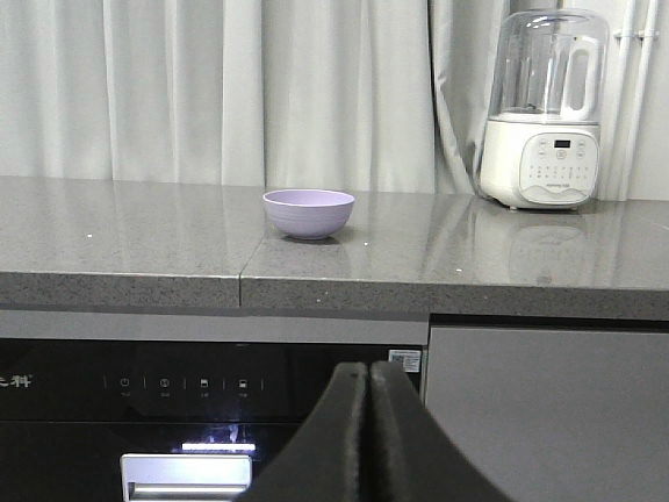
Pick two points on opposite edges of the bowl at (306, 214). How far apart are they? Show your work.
Physical size ≈ 11.6 cm
Edge pixels: (267, 214), (350, 214)
Apparent size = 350 - 267 = 83 px
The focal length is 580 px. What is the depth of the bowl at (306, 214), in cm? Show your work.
Distance = focal length × physical size / apparent size = 580 × 11.6 / 83 = 81.1 cm
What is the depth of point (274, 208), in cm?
80.6
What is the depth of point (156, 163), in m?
1.268
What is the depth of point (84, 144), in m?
1.250
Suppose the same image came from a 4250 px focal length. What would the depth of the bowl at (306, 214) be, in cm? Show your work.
Distance = focal length × physical size / apparent size = 4250 × 11.6 / 83 = 594.0 cm
